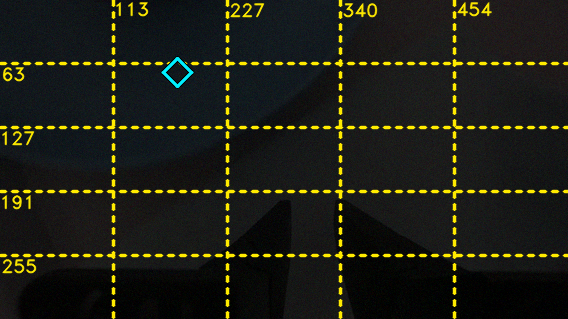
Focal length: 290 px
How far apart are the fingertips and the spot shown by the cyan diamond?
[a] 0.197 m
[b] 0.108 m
b
